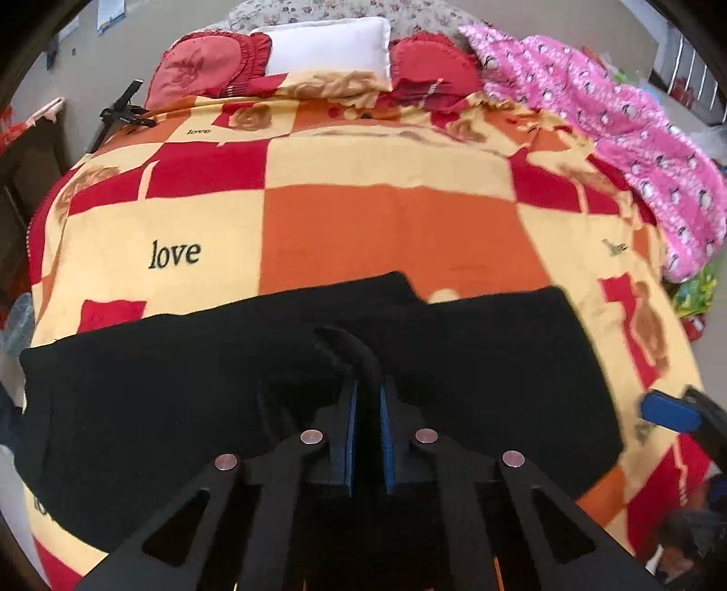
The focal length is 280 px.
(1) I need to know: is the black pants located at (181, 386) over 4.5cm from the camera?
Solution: yes
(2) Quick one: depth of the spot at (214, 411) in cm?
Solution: 10.5
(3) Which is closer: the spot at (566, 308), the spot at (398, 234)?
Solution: spot at (566, 308)
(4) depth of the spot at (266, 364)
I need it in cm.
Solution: 11.5
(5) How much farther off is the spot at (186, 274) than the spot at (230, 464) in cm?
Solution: 11.0
